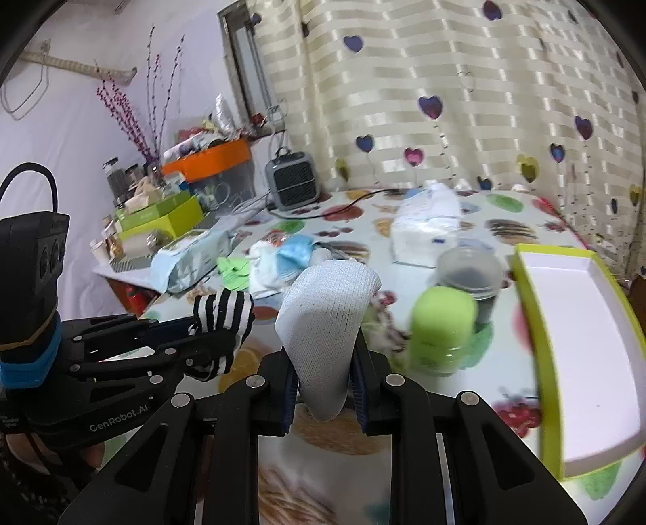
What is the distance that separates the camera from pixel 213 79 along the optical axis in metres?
0.59

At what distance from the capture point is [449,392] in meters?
0.16

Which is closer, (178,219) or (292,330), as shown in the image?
(292,330)

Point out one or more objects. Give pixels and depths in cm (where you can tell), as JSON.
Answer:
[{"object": "grey sock", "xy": [327, 319], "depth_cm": 9.6}, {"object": "green bottle", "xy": [442, 327], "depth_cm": 15.6}, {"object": "whole yellow-rimmed tray", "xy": [586, 364]}, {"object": "lidded jar", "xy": [470, 279], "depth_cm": 18.5}]

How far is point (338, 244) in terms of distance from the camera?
397 millimetres

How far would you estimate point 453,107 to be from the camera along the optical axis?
1.409 ft

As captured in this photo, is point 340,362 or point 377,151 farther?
point 377,151

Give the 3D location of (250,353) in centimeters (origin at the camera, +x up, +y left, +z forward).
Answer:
(-8.7, 7.4, 24.6)

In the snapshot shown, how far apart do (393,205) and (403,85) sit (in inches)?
12.22

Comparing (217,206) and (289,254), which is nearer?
(289,254)

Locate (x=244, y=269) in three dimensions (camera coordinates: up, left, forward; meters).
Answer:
(0.001, 0.119, 0.373)

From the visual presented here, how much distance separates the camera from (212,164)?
1.983 ft

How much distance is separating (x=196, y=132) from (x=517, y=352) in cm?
89.8

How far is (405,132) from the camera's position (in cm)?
51.2

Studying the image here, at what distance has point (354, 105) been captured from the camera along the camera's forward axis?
500mm

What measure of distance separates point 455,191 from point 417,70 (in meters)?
0.31

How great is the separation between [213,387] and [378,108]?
626 mm

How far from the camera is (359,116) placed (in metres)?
0.51
